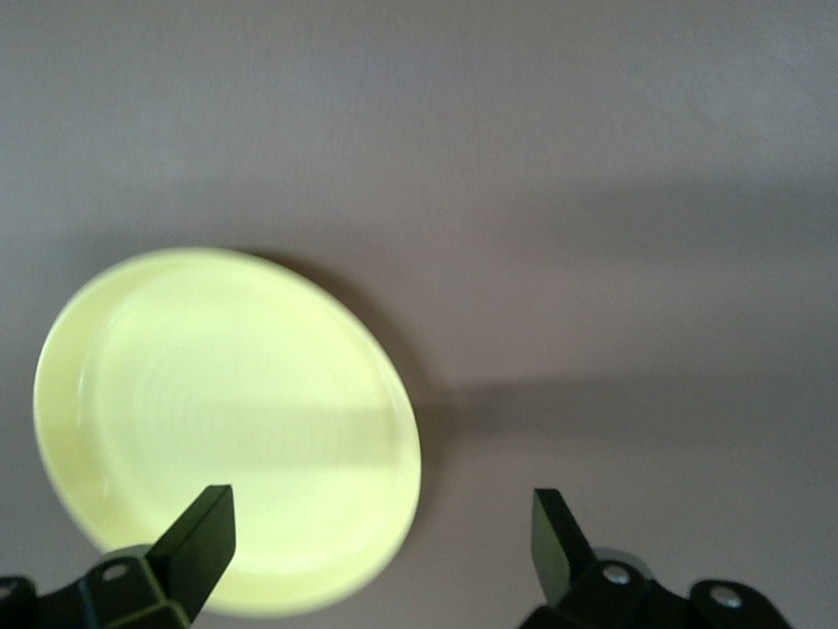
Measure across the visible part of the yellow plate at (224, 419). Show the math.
True size ≈ 18.5 cm
Edge pixels: (50, 332), (409, 527)
Size in the image = √((409 - 50)² + (527 - 332)²) = 409 px
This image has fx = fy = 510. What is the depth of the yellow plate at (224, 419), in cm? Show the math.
Depth = focal length · true size / size in the image = 510 · 18.5 / 409 = 23.1 cm
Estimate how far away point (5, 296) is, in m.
0.240
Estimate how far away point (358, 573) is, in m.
0.252
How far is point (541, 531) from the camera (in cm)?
13.8
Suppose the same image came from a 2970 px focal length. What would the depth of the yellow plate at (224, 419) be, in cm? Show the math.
Depth = focal length · true size / size in the image = 2970 · 18.5 / 409 = 134.3 cm
